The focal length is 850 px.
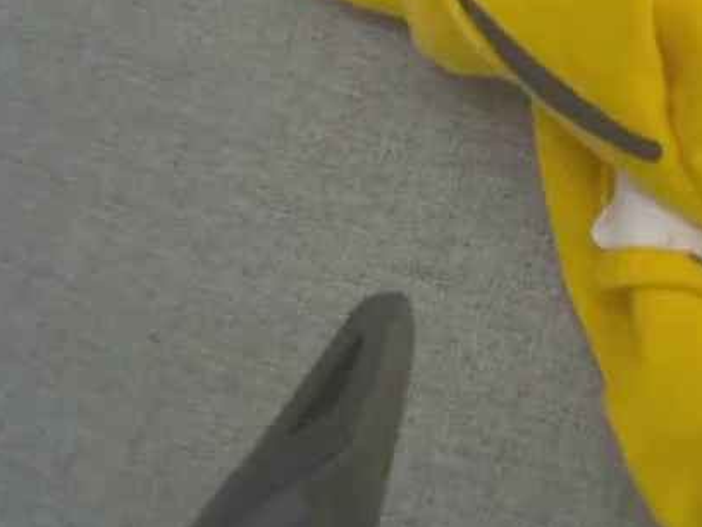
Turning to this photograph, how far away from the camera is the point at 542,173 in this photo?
0.479 feet

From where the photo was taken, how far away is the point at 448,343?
14.7 centimetres

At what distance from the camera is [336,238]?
0.530ft

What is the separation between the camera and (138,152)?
0.184 metres

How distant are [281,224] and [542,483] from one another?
0.225ft

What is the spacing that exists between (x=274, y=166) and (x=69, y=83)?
55mm

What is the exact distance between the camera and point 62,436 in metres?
0.166

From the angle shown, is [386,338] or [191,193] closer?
[386,338]

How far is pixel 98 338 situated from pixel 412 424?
63 mm

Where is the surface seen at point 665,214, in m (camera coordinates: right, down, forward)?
(0.047, -0.007, 0.122)

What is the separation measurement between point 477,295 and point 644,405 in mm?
38

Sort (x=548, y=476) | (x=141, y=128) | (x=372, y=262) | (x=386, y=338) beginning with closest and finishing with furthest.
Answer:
(x=386, y=338) → (x=548, y=476) → (x=372, y=262) → (x=141, y=128)

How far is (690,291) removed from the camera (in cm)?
11.9

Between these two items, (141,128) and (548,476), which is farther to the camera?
(141,128)

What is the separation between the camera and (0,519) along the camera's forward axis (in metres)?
0.165

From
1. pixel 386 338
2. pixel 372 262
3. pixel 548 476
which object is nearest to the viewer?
pixel 386 338

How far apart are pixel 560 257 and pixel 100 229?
90mm

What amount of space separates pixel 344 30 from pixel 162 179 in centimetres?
4.7

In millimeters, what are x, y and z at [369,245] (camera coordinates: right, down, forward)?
(4, -3, 159)

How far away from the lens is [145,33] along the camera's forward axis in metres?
0.197

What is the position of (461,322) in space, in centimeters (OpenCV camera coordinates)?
(1.9, 1.0, 14.7)

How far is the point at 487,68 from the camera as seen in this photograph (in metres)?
0.143
